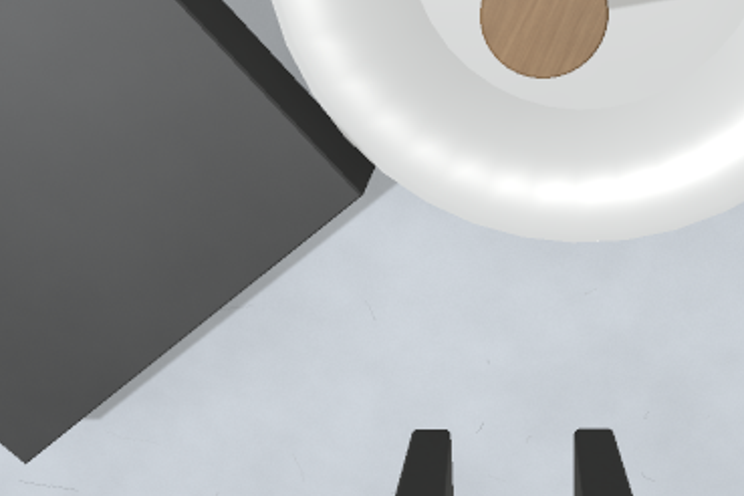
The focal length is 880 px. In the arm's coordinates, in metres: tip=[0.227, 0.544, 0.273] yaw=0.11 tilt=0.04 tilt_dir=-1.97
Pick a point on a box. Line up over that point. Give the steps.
Box: pixel (37, 105)
Spot straight below the gripper: (518, 94)
Offset right in the picture ≈ -0.149 m
Offset up in the picture ≈ 0.006 m
Picture right, in the arm's axes = (cos(yaw), sin(yaw)) = (cos(0.11), sin(0.11)) = (0.994, 0.110)
Picture up, in the arm's axes = (-sin(yaw), cos(yaw)) = (-0.110, 0.994)
Move = offset right × picture right + offset up × picture up = -0.149 × (0.994, 0.110) + 0.006 × (-0.110, 0.994) = (-0.149, -0.010) m
New position = tip + move = (0.227, 0.544) + (-0.149, -0.010) = (0.078, 0.534) m
Length of the move = √((-0.149)² + (-0.010)²) = 0.149 m
Lined up before moving (within 0.02 m)? 0.149 ≥ 0.02, so no
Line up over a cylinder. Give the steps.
Cylinder: pixel (543, 3)
Spot straight below the gripper: (518, 94)
Offset right in the picture ≈ 0.007 m
Offset up in the picture ≈ 0.043 m
Picture right, in the arm's axes = (cos(yaw), sin(yaw)) = (cos(0.11), sin(0.11)) = (0.994, 0.110)
Picture up, in the arm's axes = (-sin(yaw), cos(yaw)) = (-0.110, 0.994)
Move = offset right × picture right + offset up × picture up = 0.007 × (0.994, 0.110) + 0.043 × (-0.110, 0.994) = (0.002, 0.044) m
New position = tip + move = (0.227, 0.544) + (0.002, 0.044) = (0.229, 0.588) m
Length of the move = √(0.002² + 0.044²) = 0.044 m
Lined up before moving (within 0.02 m)? 0.044 ≥ 0.02, so no
